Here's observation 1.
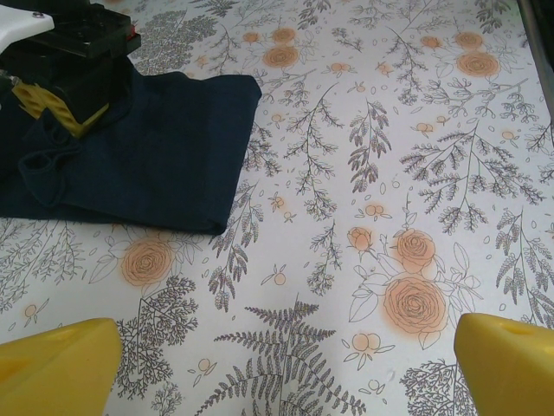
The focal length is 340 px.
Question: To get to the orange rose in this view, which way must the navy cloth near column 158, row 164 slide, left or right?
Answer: right

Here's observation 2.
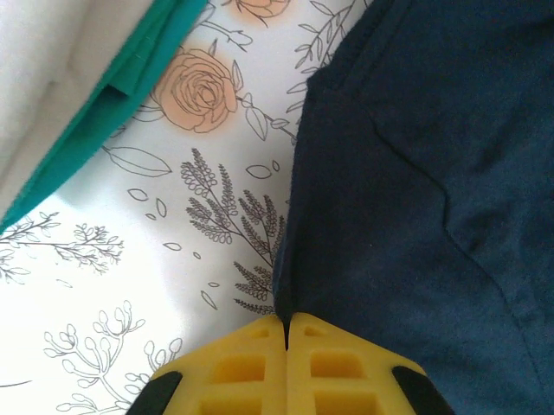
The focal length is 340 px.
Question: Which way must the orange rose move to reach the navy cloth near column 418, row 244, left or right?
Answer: right

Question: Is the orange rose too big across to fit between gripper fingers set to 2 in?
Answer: no

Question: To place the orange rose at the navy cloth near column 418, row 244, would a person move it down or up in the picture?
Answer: down

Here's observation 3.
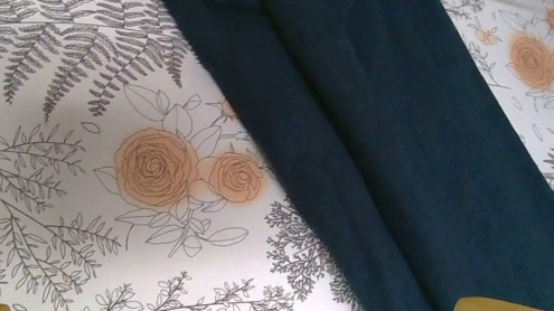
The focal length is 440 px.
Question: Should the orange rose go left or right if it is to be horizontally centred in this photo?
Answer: right

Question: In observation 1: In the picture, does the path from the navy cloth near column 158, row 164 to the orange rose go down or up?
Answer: down

